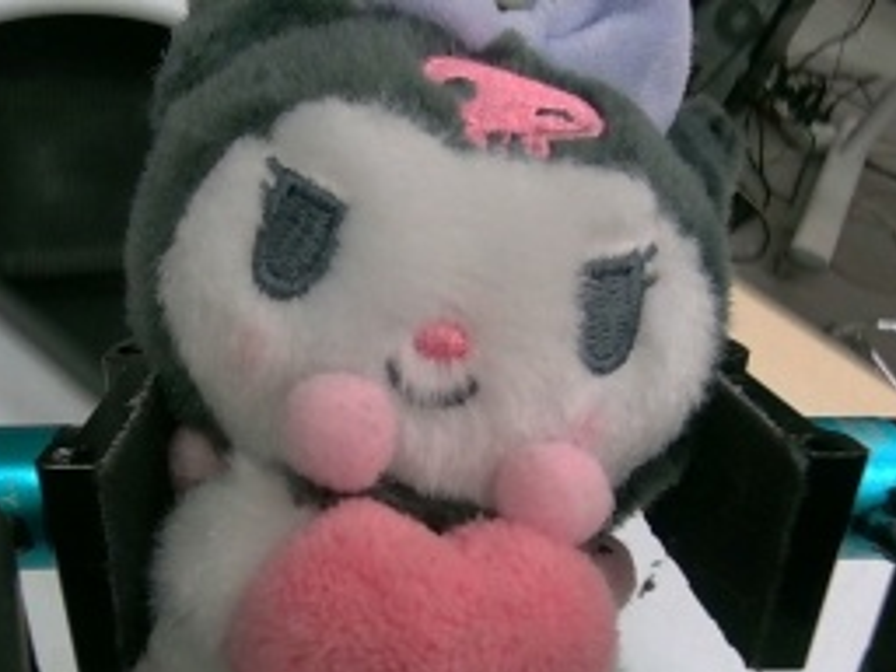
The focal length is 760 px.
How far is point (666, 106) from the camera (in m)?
0.088
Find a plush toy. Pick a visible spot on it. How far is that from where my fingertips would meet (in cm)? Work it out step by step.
Where the fingertips would meet: at (416, 463), depth ≈ 11.2 cm
Plush toy: at (425, 264), depth ≈ 7.2 cm
Ahead = object depth - fingertip depth = 7.2 - 11.2 = -4.0 cm
Right of the fingertips ≈ -0.2 cm
Down from the fingertips ≈ -2.1 cm
Distance = √(ahead² + right² + down²) = √((-4.0)² + (-0.2)² + (-2.1)²) = 4.5 cm
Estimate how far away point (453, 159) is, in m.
0.073
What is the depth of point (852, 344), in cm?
117.1
